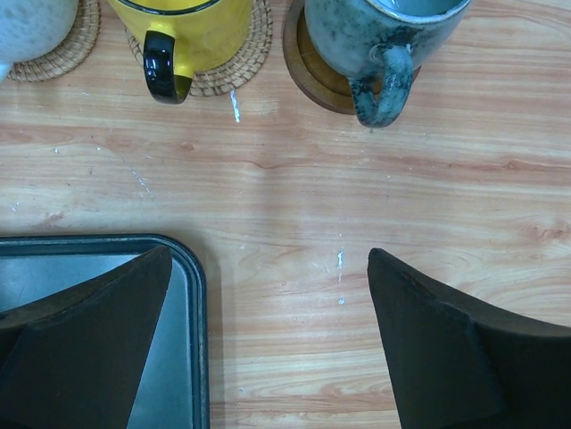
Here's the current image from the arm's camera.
fingers to the brown coaster at (318, 80) forward along the tool axis (m)	0.16
remaining TCP advance to the woven coaster at (217, 80) (m)	0.16
the yellow mug at (187, 36) offset from the jaw tips along pointing direction (m)	0.11
jaw tips to the white mug at (34, 26) forward along the tool axis (m)	0.13
